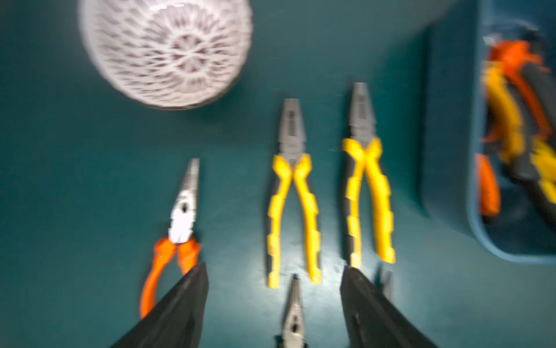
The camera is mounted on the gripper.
The small white perforated bowl @ 165,51 — how much sideways and how much up or down to line up? No need to be exact. Spell it out. Answer: left: ninety-eight millimetres, up: ninety-seven millimetres
What's the distance from my viewpoint to the small white perforated bowl @ 165,51? No need to be exact. Spell it out. Answer: one hundred seventy-four millimetres
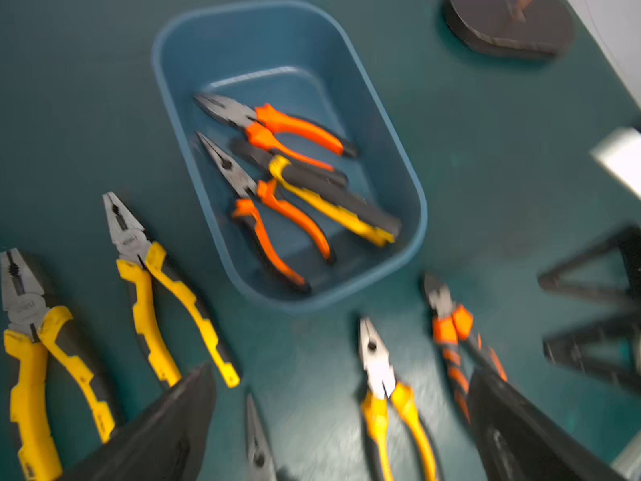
The storage box @ 418,199 — how much sideways and how much up or down to line up? No need to be exact. Spell it out. Answer: right: sixty-three millimetres, up: ten millimetres
What's the distance from my viewpoint to the storage box @ 418,199? No need to be exact. Spell it out. Answer: two hundred twenty-four millimetres
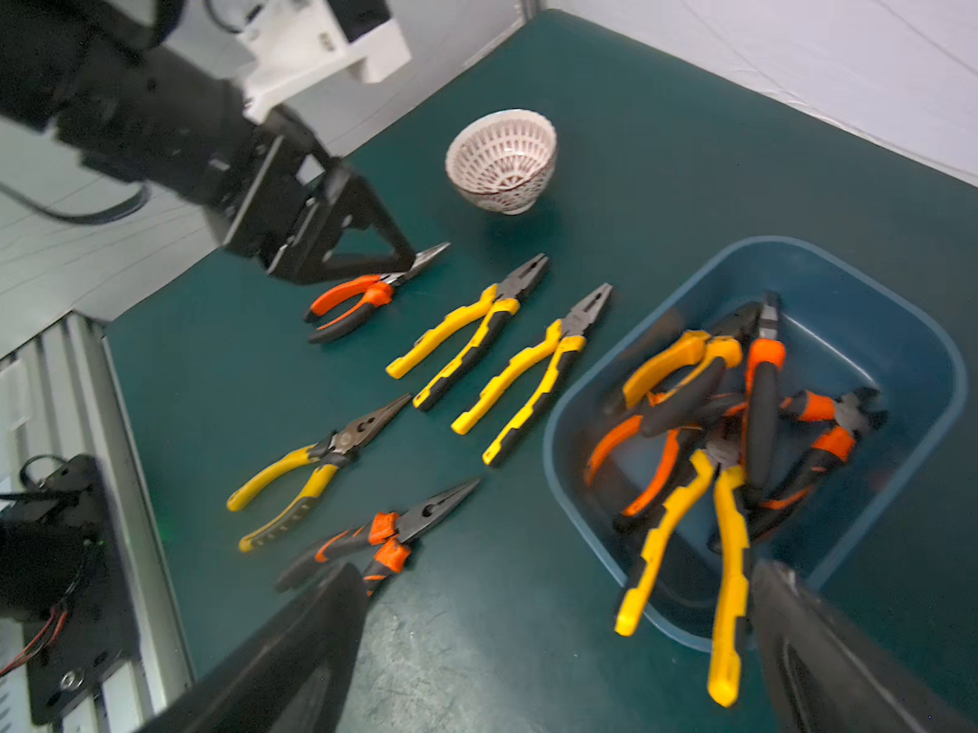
The slate-blue storage box @ 837,267 — how much sideways and how much up or down to line up? No need to be exact. Spell it out. Answer: right: two hundred six millimetres, up: nine millimetres
What's the distance from my viewpoint to the slate-blue storage box @ 837,267? No need to be exact. Spell it out. Answer: two hundred ninety-eight millimetres
